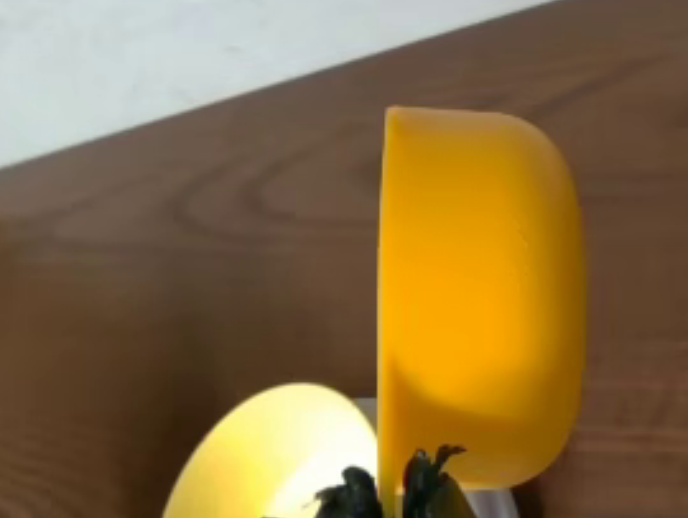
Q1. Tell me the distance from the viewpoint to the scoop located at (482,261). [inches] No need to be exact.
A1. Around 4 in.

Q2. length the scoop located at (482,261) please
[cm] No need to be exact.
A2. Around 6 cm.

